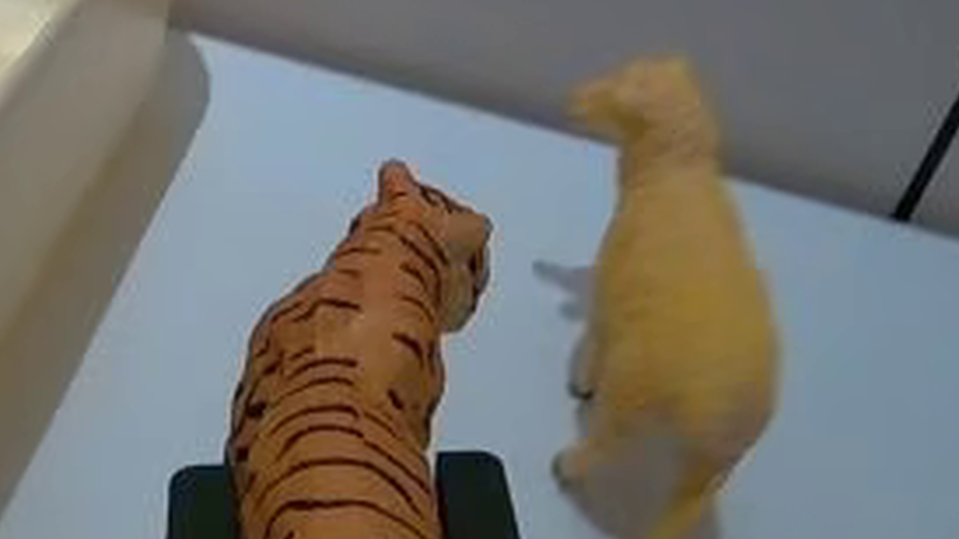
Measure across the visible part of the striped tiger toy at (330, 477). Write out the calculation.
True size ~ 2.4 cm
Endpoints: (227, 471), (430, 483)
Size in the image = sqrt((430 - 227)**2 + (483 - 471)**2) = 203 px
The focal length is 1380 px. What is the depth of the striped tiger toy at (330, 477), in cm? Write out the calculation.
Distance from the camera = focal length * true size / size in the image = 1380 * 2.4 / 203 = 16.3 cm
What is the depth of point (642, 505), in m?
0.282
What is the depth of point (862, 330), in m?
0.336
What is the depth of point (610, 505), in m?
0.280
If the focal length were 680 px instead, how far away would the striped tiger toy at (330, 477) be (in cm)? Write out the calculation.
Distance from the camera = focal length * true size / size in the image = 680 * 2.4 / 203 = 8.0 cm
